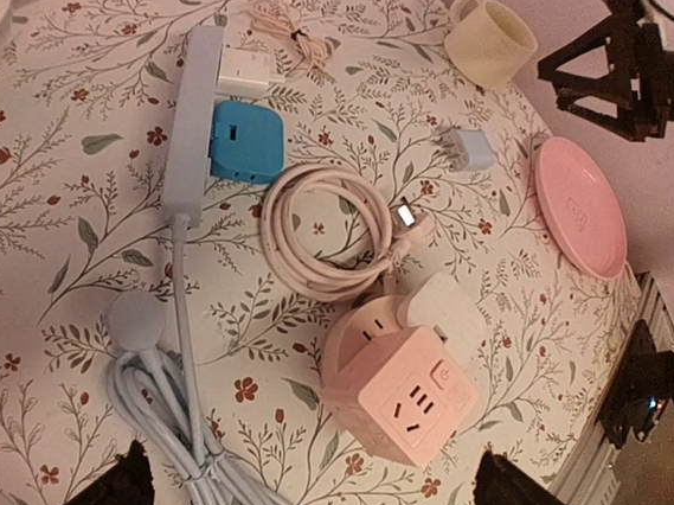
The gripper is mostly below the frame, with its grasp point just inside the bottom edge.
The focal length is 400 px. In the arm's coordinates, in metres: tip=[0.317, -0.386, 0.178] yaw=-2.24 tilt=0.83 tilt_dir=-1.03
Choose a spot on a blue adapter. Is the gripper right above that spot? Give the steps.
Blue adapter: at (249, 130)
Spot straight below the gripper: (220, 432)
Offset right in the picture ≈ 0.003 m
Offset up in the picture ≈ 0.217 m
Picture right, in the arm's axes = (cos(yaw), sin(yaw)) = (cos(-2.24), sin(-2.24)) = (-0.620, -0.784)
Picture up, in the arm's axes = (-sin(yaw), cos(yaw)) = (0.784, -0.620)
Move = offset right * picture right + offset up * picture up = 0.003 * (-0.620, -0.784) + 0.217 * (0.784, -0.620) = (0.168, -0.137) m
New position = tip + move = (0.317, -0.386) + (0.168, -0.137) = (0.485, -0.523) m
Length of the move = sqrt(0.168^2 + (-0.137)^2) = 0.217 m
Lined up (within 0.02 m)? 0.217 >= 0.02, so no
